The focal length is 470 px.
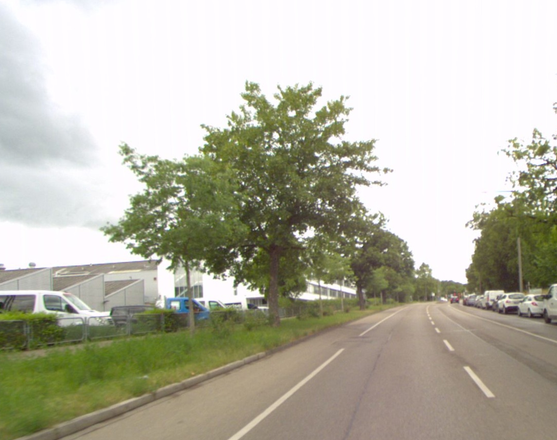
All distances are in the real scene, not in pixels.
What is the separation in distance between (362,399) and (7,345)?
1164 cm

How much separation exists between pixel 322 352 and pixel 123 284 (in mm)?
71882

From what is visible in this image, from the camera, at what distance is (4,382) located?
898 centimetres

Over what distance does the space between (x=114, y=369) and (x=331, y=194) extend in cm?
1241

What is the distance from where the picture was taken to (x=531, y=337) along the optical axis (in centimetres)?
1546

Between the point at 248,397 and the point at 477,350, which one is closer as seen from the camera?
the point at 248,397

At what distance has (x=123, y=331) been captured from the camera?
66.7ft

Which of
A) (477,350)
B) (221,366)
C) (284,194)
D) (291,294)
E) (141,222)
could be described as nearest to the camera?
(221,366)

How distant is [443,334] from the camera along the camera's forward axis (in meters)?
18.7

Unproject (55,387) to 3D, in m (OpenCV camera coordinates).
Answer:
(-3.45, 2.75, 8.31)

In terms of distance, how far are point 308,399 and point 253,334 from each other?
33.6 ft

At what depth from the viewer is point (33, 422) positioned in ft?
19.4

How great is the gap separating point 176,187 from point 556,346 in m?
12.1

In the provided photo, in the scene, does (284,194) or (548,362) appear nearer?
(548,362)

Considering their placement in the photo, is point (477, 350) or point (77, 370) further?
point (477, 350)

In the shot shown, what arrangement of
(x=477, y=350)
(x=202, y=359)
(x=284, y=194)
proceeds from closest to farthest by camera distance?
1. (x=202, y=359)
2. (x=477, y=350)
3. (x=284, y=194)

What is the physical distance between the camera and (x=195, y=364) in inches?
423

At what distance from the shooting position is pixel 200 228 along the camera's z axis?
13334 millimetres

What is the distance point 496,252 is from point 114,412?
57368 mm

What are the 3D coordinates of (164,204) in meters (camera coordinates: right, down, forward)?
(-2.79, -0.31, 13.80)

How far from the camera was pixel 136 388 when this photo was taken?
8197 millimetres

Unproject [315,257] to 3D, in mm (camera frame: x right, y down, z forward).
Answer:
(2310, 2174, 27776)

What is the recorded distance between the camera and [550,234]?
2712cm
